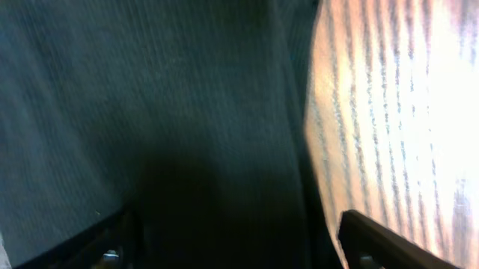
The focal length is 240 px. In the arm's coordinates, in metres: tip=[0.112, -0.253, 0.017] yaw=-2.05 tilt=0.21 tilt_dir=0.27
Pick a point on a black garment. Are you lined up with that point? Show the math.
Black garment: at (153, 85)
Where the gripper would land: (239, 213)
Error right in the picture: about -0.033 m
Error up in the picture: about 0.052 m
Picture right, in the arm's axes = (cos(yaw), sin(yaw)) = (cos(-2.05), sin(-2.05)) = (-0.461, -0.887)
Picture up, in the arm's axes = (-sin(yaw), cos(yaw)) = (0.887, -0.461)
Move = error right * picture right + error up * picture up = -0.033 * (-0.461, -0.887) + 0.052 * (0.887, -0.461) = (0.061, 0.005) m
New position = tip + move = (0.112, -0.253) + (0.061, 0.005) = (0.173, -0.248) m
Length of the move = sqrt(0.061^2 + 0.005^2) = 0.061 m
Lined up (within 0.02 m)? 0.061 >= 0.02, so no
